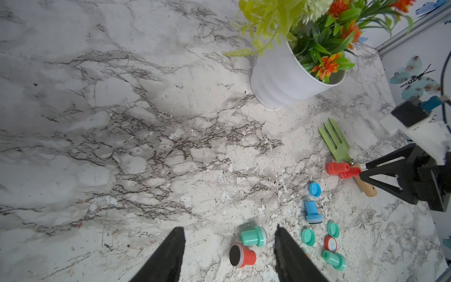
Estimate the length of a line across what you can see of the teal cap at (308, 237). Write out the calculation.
Physical size ~ 2.9 cm
Opposite edges: (308, 228), (308, 245)
Size in the image = 245 - 228 = 17 px
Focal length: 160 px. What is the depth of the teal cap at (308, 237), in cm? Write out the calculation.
Distance from the camera = focal length * physical size / size in the image = 160 * 2.9 / 17 = 27.3 cm
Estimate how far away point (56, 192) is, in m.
0.17
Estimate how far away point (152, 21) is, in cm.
25.9
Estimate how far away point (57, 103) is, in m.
0.19
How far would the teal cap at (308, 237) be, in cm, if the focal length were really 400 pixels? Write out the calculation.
Distance from the camera = focal length * physical size / size in the image = 400 * 2.9 / 17 = 68.2 cm
